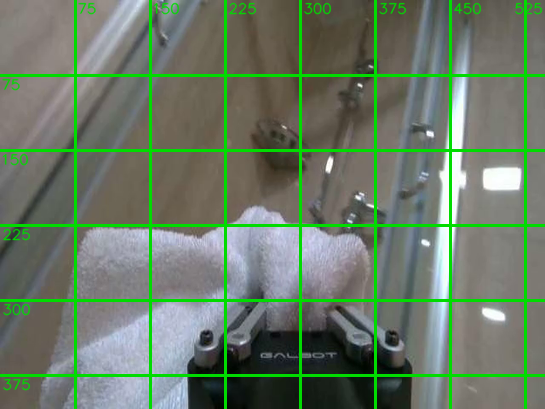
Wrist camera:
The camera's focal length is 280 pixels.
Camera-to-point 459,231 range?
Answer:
The depth is 81.5 cm.
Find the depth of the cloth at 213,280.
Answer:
Around 19.2 cm.
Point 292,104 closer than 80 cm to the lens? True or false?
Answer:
false
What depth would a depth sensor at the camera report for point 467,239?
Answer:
80.6 cm from the camera.
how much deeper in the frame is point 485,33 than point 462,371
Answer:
Looks like 28.8 cm.
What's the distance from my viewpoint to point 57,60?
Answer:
That's 72.8 cm.
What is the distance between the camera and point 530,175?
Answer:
About 77.7 cm.
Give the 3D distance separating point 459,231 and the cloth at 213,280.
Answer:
Around 85.7 cm.
